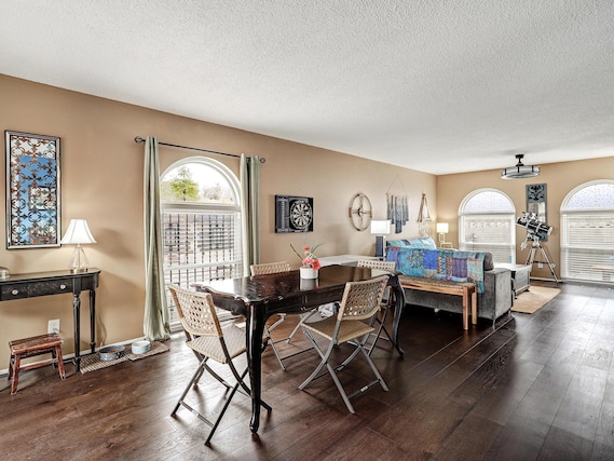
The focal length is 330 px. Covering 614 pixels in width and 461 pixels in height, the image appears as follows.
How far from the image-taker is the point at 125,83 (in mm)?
3249

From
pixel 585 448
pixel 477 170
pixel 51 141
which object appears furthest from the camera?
pixel 477 170

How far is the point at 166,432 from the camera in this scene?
2.17m

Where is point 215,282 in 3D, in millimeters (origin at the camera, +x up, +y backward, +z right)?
(-458, -2943, -813)

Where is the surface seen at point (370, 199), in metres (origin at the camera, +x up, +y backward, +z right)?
(0.68, -7.30, 1.38)

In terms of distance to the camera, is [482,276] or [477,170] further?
[477,170]

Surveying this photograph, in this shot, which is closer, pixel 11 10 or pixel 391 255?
pixel 11 10

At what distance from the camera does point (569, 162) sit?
744 cm

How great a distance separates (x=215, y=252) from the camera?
4.67 m

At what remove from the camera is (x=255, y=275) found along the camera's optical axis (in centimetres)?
337

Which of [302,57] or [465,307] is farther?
[465,307]

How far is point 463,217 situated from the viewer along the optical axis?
9.22 metres

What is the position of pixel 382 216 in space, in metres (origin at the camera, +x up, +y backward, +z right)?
(0.32, -7.64, 1.72)

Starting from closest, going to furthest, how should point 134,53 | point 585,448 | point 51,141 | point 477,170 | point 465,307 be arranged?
point 585,448 → point 134,53 → point 51,141 → point 465,307 → point 477,170

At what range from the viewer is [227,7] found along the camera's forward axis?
2141mm

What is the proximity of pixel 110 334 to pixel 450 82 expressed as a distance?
4428mm

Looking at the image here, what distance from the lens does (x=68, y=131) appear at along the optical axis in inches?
132

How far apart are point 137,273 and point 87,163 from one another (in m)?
1.30

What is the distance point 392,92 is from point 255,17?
180cm

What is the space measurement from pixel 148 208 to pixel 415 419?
3.34 metres

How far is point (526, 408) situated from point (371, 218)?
5.13m

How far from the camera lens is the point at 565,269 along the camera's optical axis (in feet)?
24.8

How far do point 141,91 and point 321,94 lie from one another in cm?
187
